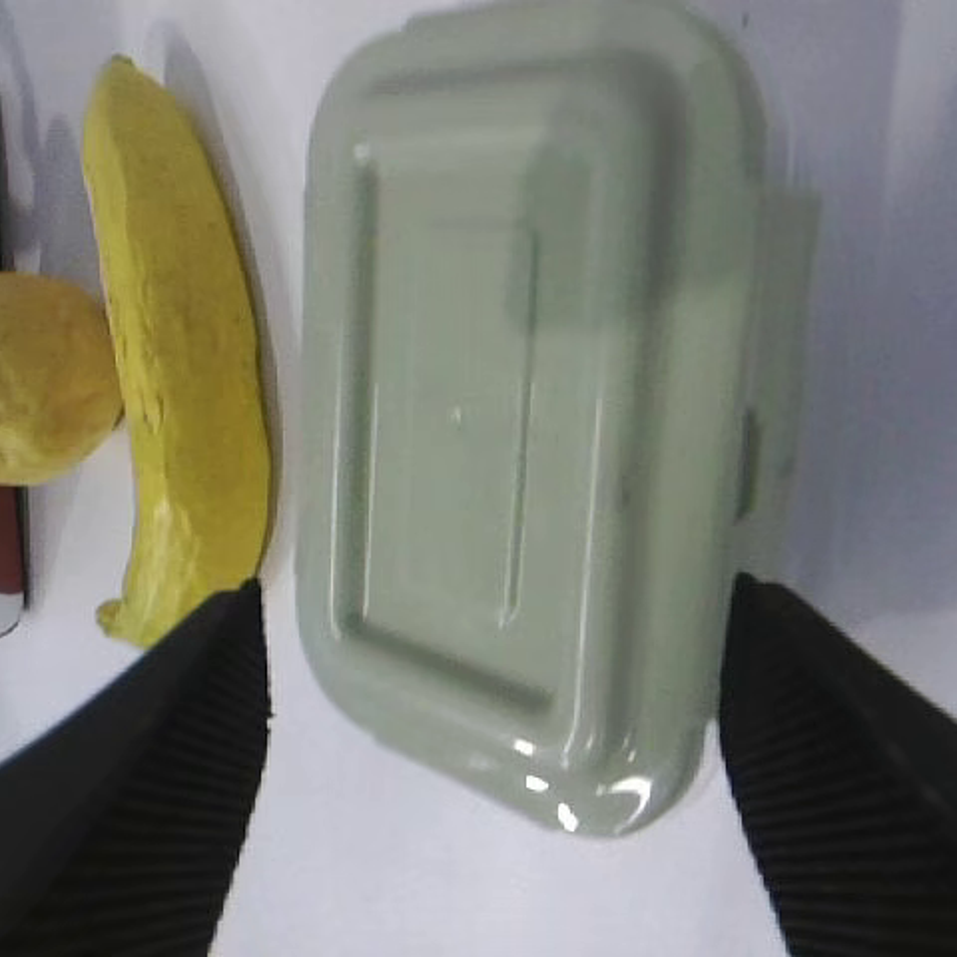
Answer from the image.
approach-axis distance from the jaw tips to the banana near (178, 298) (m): 0.188
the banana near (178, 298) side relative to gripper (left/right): left
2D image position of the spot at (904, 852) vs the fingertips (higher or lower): lower
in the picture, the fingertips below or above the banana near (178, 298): below
